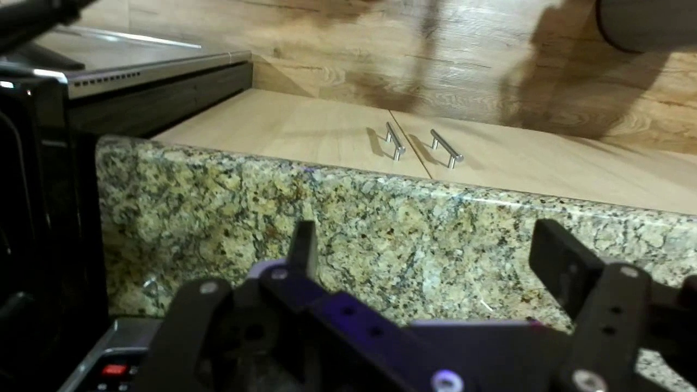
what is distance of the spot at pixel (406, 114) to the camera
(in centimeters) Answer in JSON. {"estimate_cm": 118.9}
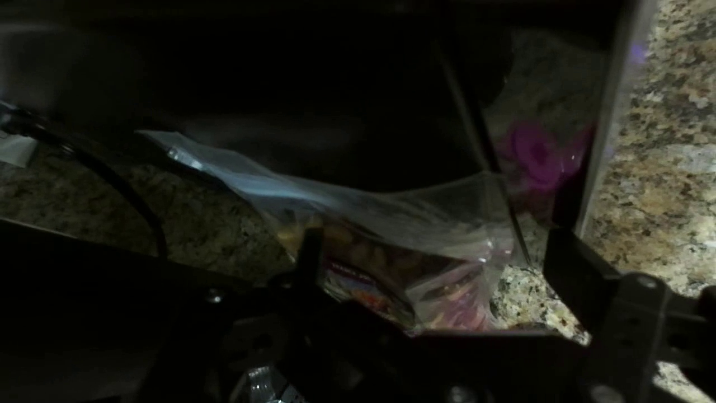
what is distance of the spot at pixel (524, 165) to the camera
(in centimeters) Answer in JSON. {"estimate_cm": 11.2}
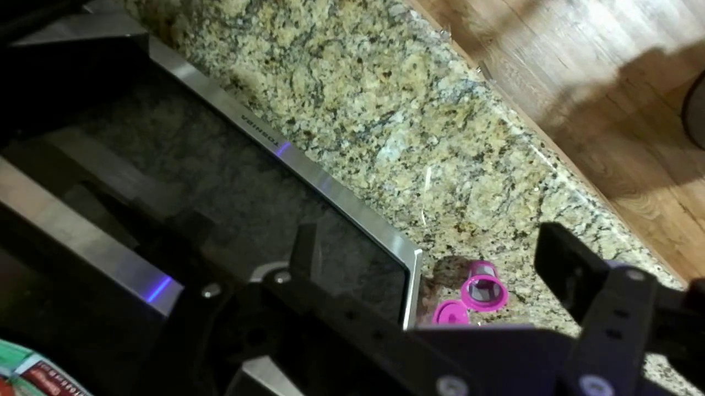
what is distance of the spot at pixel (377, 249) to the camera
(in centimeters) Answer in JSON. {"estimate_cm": 43.3}
